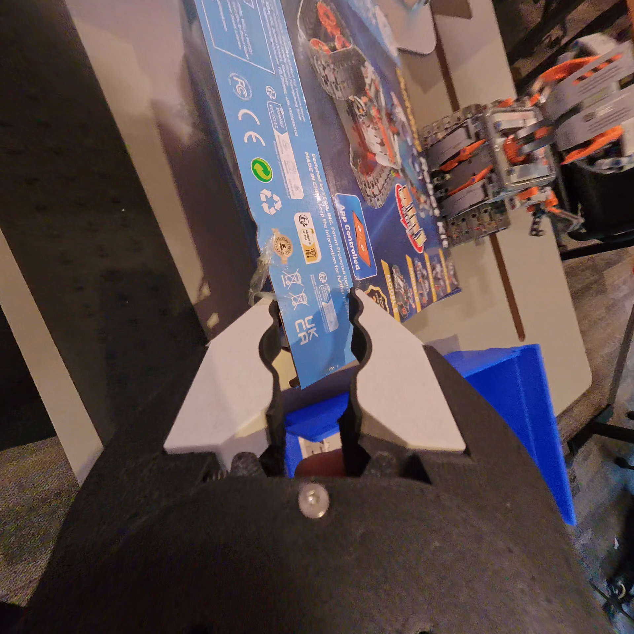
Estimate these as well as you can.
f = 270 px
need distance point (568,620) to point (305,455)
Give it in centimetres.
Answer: 26.6 centimetres
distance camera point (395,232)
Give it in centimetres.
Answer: 21.4 centimetres
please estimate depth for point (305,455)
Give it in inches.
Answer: 11.0 inches
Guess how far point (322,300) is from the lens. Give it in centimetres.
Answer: 14.2 centimetres
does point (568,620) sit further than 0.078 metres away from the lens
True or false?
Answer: false
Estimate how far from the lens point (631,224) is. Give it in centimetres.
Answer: 99.3 centimetres
